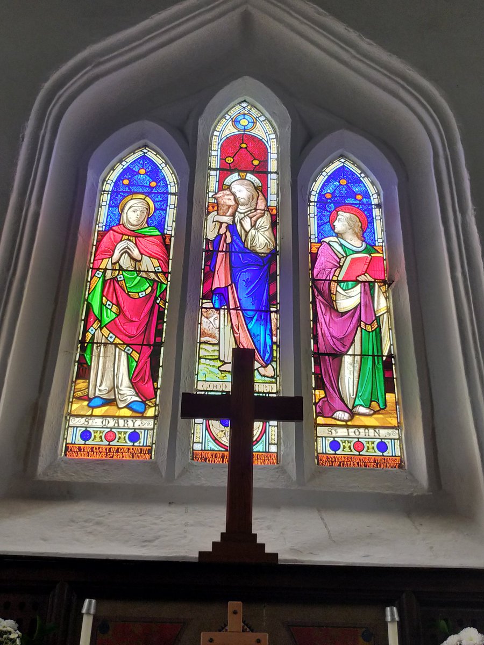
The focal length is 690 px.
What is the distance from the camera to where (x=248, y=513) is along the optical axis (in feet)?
9.56

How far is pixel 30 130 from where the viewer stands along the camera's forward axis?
4336 mm

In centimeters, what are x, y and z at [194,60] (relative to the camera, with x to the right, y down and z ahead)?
(-36, -201, 527)

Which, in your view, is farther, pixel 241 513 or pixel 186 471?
pixel 186 471

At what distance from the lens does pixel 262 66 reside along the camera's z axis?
17.9 feet

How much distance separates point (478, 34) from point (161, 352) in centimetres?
320

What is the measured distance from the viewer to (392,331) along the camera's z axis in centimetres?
455

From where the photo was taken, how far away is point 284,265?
15.3 feet

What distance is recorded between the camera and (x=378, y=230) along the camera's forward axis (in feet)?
16.4

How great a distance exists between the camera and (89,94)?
477cm

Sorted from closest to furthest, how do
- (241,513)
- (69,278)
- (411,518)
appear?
(241,513) < (411,518) < (69,278)

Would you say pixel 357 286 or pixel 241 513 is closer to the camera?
pixel 241 513

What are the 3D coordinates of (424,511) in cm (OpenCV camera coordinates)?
(101, 105, 381)

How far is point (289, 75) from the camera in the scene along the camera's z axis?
5371 millimetres

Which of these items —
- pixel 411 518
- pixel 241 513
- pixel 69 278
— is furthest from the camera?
pixel 69 278

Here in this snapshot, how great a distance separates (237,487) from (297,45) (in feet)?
11.8

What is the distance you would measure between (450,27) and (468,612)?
13.0ft

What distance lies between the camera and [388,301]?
4684 millimetres

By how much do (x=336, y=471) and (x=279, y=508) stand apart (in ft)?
1.39

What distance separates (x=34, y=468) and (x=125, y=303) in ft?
4.12

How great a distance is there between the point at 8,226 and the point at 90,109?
1.34 m

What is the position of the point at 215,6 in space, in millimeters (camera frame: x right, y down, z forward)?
(-195, -2360, 5133)

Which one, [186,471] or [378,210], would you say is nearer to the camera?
[186,471]
